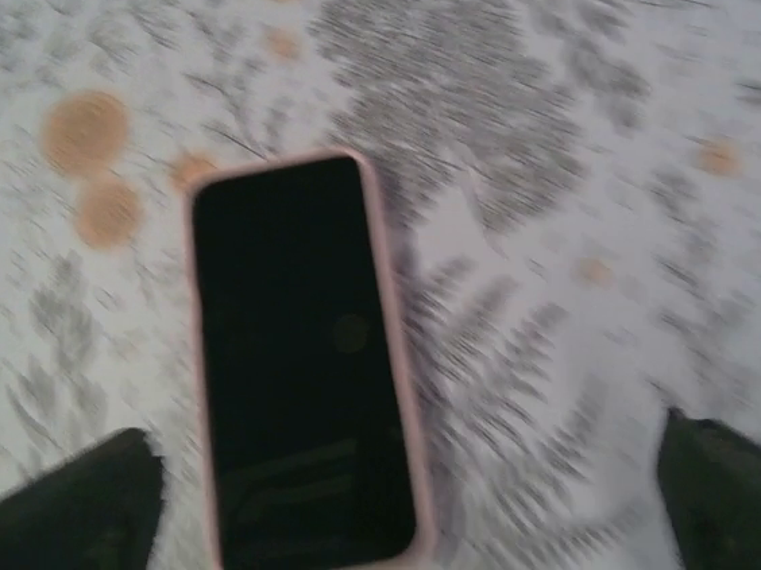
Distance of the floral cloth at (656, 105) from the lens?
Options: 436 millimetres | 829 millimetres | 229 millimetres
Answer: 229 millimetres
What horizontal-and-vertical displacement aligns the gripper with the floral cloth?
Options: 91 millimetres right, 26 millimetres up | 91 millimetres left, 26 millimetres down | 91 millimetres left, 26 millimetres up | 91 millimetres right, 26 millimetres down
Answer: 91 millimetres right, 26 millimetres up
how far r the fingers from the pink phone case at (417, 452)
Options: 50 millimetres | 107 millimetres | 24 millimetres | 230 millimetres
Answer: 107 millimetres
